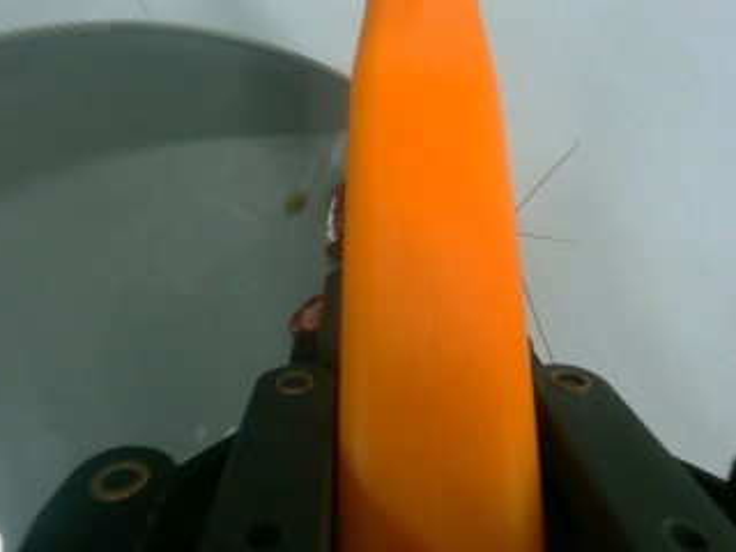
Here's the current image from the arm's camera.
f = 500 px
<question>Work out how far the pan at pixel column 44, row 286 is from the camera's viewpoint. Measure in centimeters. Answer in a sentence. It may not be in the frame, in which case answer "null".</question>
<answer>In camera coordinates, the pan at pixel column 44, row 286 has a depth of 14.4 cm.</answer>
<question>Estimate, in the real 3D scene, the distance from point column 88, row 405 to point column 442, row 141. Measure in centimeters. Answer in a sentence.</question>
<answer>Measured point to point, point column 88, row 405 and point column 442, row 141 are 11.6 cm apart.</answer>
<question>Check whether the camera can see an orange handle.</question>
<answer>yes</answer>
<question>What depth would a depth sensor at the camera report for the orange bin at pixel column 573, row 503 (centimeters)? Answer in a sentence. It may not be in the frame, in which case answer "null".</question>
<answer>null</answer>
